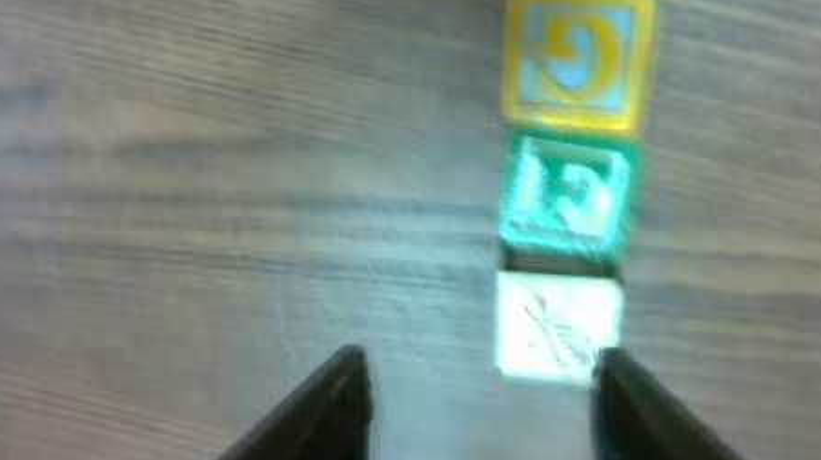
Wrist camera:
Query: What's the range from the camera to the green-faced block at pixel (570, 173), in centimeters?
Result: 13.2 cm
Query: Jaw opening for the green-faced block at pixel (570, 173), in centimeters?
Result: 2.8 cm
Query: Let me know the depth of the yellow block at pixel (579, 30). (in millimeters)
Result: 121 mm
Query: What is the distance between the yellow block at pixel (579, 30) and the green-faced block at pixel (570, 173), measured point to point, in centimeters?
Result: 3.1 cm
